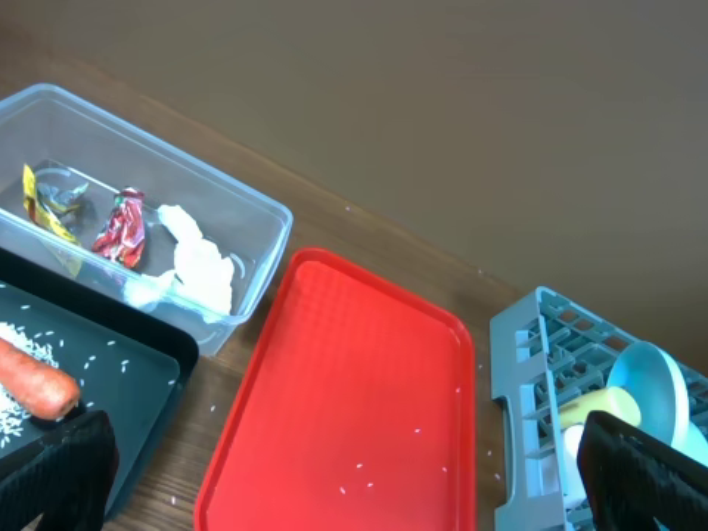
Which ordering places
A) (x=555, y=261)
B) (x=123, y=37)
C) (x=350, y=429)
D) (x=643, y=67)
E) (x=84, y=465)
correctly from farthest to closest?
(x=555, y=261), (x=123, y=37), (x=643, y=67), (x=350, y=429), (x=84, y=465)

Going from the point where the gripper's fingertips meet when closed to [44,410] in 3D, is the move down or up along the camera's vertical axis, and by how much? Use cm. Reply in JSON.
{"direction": "down", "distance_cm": 8.6}

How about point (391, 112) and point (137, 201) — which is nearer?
point (137, 201)

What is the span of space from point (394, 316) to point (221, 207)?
0.281 meters

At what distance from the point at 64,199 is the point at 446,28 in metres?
0.497

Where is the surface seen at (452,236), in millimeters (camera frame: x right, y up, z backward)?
(168, 49, -826)

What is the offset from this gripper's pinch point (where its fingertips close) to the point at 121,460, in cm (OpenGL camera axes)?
(-20.3, -13.8, -32.0)

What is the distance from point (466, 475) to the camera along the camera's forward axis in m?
0.572

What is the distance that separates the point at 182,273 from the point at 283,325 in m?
0.135

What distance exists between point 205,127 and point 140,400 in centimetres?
46.0

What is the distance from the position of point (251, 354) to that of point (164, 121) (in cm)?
40.2

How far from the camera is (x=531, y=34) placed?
0.596 meters

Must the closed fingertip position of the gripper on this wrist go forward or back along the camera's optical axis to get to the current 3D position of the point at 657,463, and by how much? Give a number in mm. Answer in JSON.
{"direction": "back", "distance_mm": 23}

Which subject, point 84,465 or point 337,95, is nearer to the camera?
point 84,465

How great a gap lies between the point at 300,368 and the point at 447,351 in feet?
0.777

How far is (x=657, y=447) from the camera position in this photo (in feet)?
0.248

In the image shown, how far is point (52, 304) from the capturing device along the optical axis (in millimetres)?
473

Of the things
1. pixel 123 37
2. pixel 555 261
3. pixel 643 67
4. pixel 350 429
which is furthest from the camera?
pixel 555 261

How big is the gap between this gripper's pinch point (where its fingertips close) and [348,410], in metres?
0.479

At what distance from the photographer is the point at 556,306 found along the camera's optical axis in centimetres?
74.6

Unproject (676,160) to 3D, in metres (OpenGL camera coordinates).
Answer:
(0.453, 0.148, -0.670)

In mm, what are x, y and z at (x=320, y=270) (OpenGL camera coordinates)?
(-47, -7, -674)

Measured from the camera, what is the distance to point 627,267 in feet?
2.649

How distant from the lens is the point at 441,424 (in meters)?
0.604

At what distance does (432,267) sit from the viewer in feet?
2.628

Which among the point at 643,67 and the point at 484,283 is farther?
the point at 484,283

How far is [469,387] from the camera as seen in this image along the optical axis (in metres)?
0.657
